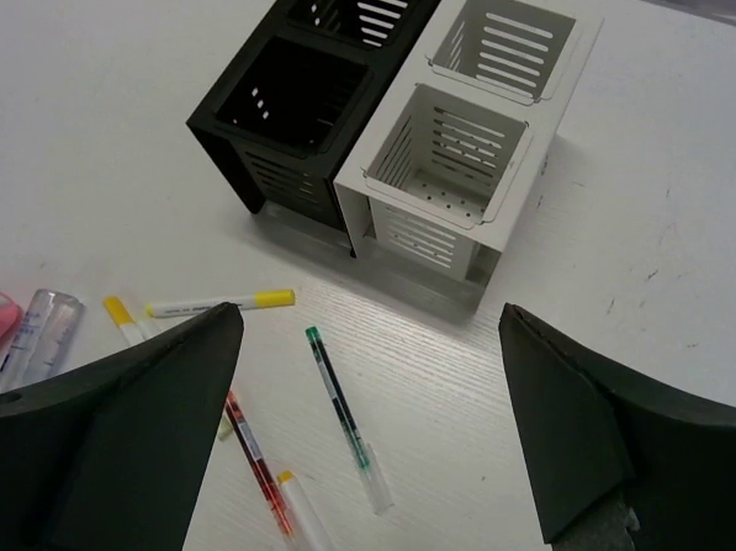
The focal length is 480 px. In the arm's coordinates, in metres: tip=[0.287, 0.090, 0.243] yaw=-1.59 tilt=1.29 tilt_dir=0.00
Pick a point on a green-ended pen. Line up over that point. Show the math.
Green-ended pen: at (371, 476)
Spot straight below the gripper: (402, 404)
Error right in the picture ≈ -0.021 m
Error up in the picture ≈ -0.050 m
Picture right, in the arm's axes = (cos(yaw), sin(yaw)) = (cos(-1.59), sin(-1.59)) = (-0.019, -1.000)
Picture up, in the arm's axes = (-sin(yaw), cos(yaw)) = (1.000, -0.019)
Move = error right * picture right + error up * picture up = -0.021 * (-0.019, -1.000) + (-0.050) * (1.000, -0.019) = (-0.050, 0.022) m
New position = tip + move = (0.287, 0.090) + (-0.050, 0.022) = (0.237, 0.112) m
Length of the move = sqrt((-0.050)^2 + 0.022^2) = 0.055 m
Lined up before moving (within 0.02 m)? 0.055 >= 0.02, so no
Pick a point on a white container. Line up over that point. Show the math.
White container: at (434, 181)
Spot straight below the gripper: (402, 404)
Error right in the picture ≈ 0.029 m
Error up in the picture ≈ 0.177 m
Picture right, in the arm's axes = (cos(yaw), sin(yaw)) = (cos(-1.59), sin(-1.59)) = (-0.019, -1.000)
Picture up, in the arm's axes = (-sin(yaw), cos(yaw)) = (1.000, -0.019)
Move = error right * picture right + error up * picture up = 0.029 * (-0.019, -1.000) + 0.177 * (1.000, -0.019) = (0.176, -0.032) m
New position = tip + move = (0.287, 0.090) + (0.176, -0.032) = (0.463, 0.058) m
Length of the move = sqrt(0.176^2 + (-0.032)^2) = 0.179 m
Lined up before moving (within 0.02 m)? 0.179 >= 0.02, so no
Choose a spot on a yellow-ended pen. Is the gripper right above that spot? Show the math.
Yellow-ended pen: at (273, 298)
Spot straight below the gripper: (402, 404)
Error right in the picture ≈ -0.104 m
Error up in the picture ≈ 0.082 m
Picture right, in the arm's axes = (cos(yaw), sin(yaw)) = (cos(-1.59), sin(-1.59)) = (-0.019, -1.000)
Picture up, in the arm's axes = (-sin(yaw), cos(yaw)) = (1.000, -0.019)
Move = error right * picture right + error up * picture up = -0.104 * (-0.019, -1.000) + 0.082 * (1.000, -0.019) = (0.084, 0.102) m
New position = tip + move = (0.287, 0.090) + (0.084, 0.102) = (0.371, 0.192) m
Length of the move = sqrt(0.084^2 + 0.102^2) = 0.132 m
Lined up (within 0.02 m)? 0.132 >= 0.02, so no
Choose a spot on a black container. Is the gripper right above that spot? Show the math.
Black container: at (281, 118)
Spot straight below the gripper: (402, 404)
Error right in the picture ≈ -0.091 m
Error up in the picture ≈ 0.210 m
Picture right, in the arm's axes = (cos(yaw), sin(yaw)) = (cos(-1.59), sin(-1.59)) = (-0.019, -1.000)
Picture up, in the arm's axes = (-sin(yaw), cos(yaw)) = (1.000, -0.019)
Move = error right * picture right + error up * picture up = -0.091 * (-0.019, -1.000) + 0.210 * (1.000, -0.019) = (0.212, 0.087) m
New position = tip + move = (0.287, 0.090) + (0.212, 0.087) = (0.499, 0.177) m
Length of the move = sqrt(0.212^2 + 0.087^2) = 0.229 m
Lined up (within 0.02 m)? 0.229 >= 0.02, so no
